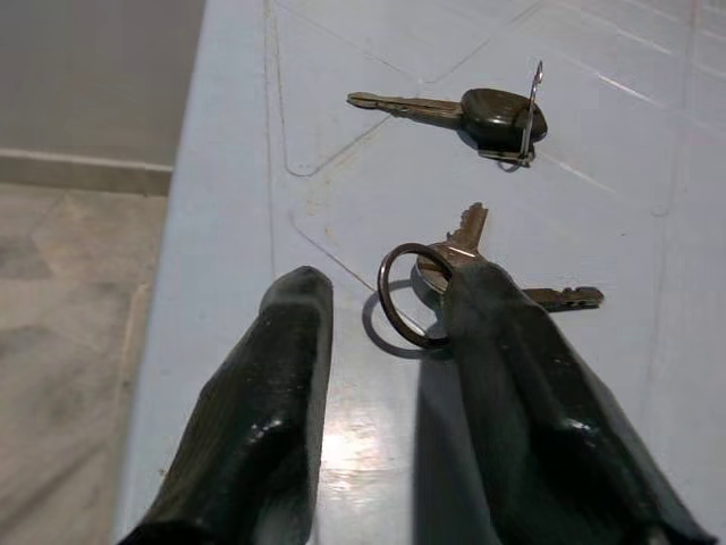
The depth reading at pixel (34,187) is 104.2 centimetres.
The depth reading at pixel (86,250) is 96.4 centimetres.
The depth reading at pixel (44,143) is 98.6 centimetres.
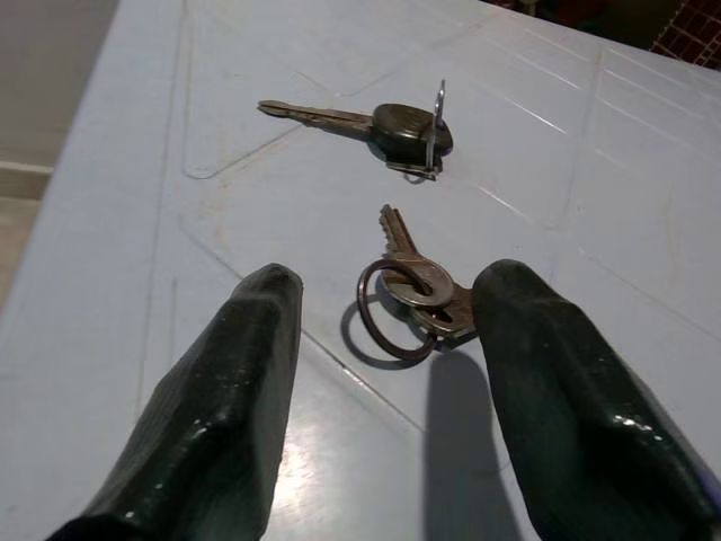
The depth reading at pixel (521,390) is 7.8 centimetres.
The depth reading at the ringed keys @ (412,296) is 12.3 centimetres.
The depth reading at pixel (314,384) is 10.6 centimetres.
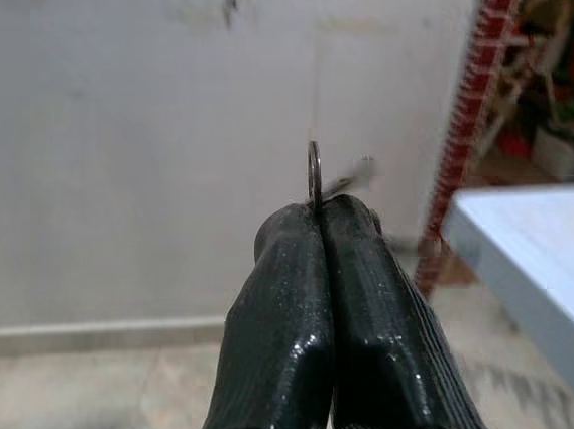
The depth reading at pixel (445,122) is 87.3 centimetres.
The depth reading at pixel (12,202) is 85.8 centimetres.
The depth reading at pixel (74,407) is 94.7 centimetres.
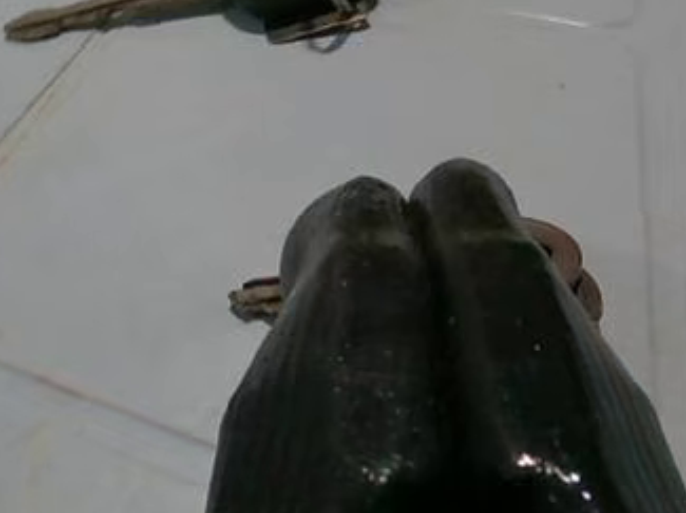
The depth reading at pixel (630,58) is 15.4 centimetres.
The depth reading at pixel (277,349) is 7.0 centimetres.
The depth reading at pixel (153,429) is 11.2 centimetres.
